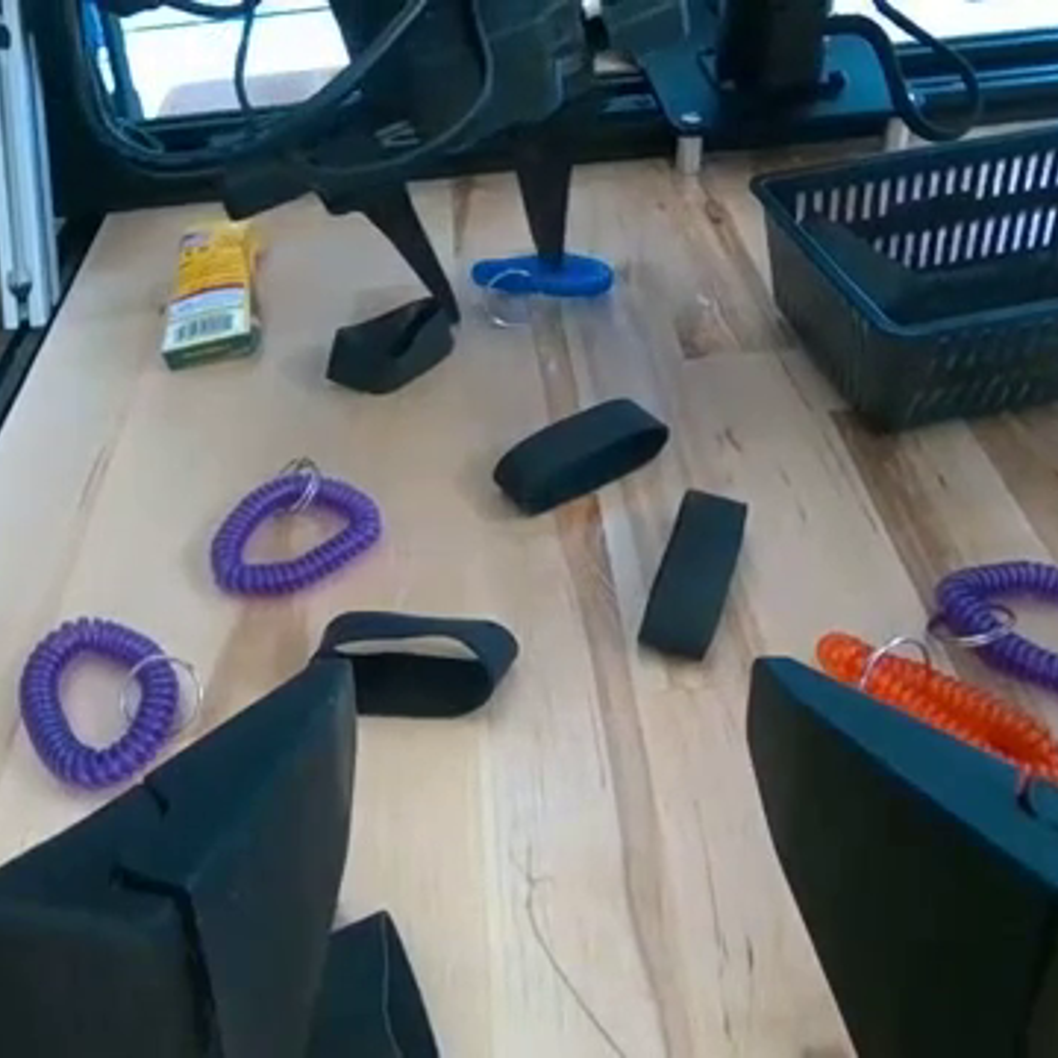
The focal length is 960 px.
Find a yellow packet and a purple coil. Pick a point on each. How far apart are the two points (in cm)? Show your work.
Yellow packet: pixel (210, 333), depth ≈ 38.8 cm
Purple coil: pixel (92, 768), depth ≈ 25.3 cm
Difference in the image plane ≈ 14.3 cm
Depth difference = 38.8 − 25.3 = 13.5 cm
Straight-line distance = √(difference in the image plane² + depth difference²) = √(14.3² + 13.5²) = 19.7 cm
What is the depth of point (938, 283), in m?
0.39
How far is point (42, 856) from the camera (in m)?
0.06
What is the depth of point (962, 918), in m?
0.07
